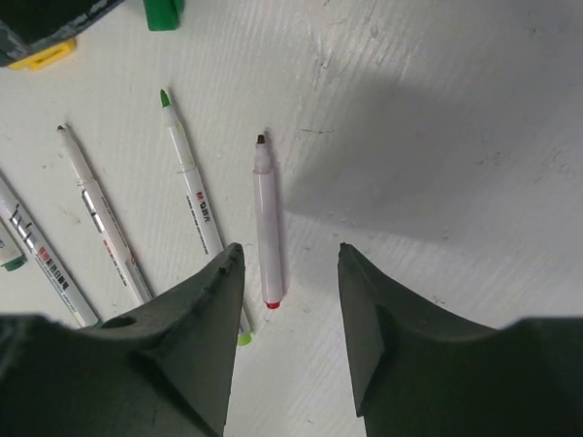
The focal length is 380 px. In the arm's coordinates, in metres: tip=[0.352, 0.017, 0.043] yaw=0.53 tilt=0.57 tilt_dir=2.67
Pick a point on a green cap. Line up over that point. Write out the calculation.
Green cap: pixel (163, 0)
Where the gripper would land: (309, 226)
Offset right in the image: about -0.058 m
Offset up in the image: about 0.091 m
Image right, in the arm's axes = (cos(yaw), sin(yaw)) = (cos(0.53), sin(0.53)) = (0.863, 0.506)
Image up, in the arm's axes = (-sin(yaw), cos(yaw)) = (-0.506, 0.863)
Move = offset right * image right + offset up * image up = -0.058 * (0.863, 0.506) + 0.091 * (-0.506, 0.863) = (-0.096, 0.049) m
Goal = tip + move = (0.352, 0.017) + (-0.096, 0.049) = (0.256, 0.066) m
Length of the move = sqrt((-0.096)^2 + 0.049^2) = 0.108 m
Lined up before the move (within 0.02 m)? 0.108 >= 0.02, so no
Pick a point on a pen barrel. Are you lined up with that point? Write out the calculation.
Pen barrel: pixel (267, 218)
Where the gripper would land: (309, 226)
Offset right in the image: about -0.020 m
Offset up in the image: about 0.001 m
Image right, in the arm's axes = (cos(yaw), sin(yaw)) = (cos(0.53), sin(0.53)) = (0.863, 0.506)
Image up, in the arm's axes = (-sin(yaw), cos(yaw)) = (-0.506, 0.863)
Move = offset right * image right + offset up * image up = -0.020 * (0.863, 0.506) + 0.001 * (-0.506, 0.863) = (-0.018, -0.009) m
Goal = tip + move = (0.352, 0.017) + (-0.018, -0.009) = (0.334, 0.008) m
Length of the move = sqrt((-0.018)^2 + (-0.009)^2) = 0.02012 m
Lined up (within 0.02 m)? 0.02012 >= 0.02, so no
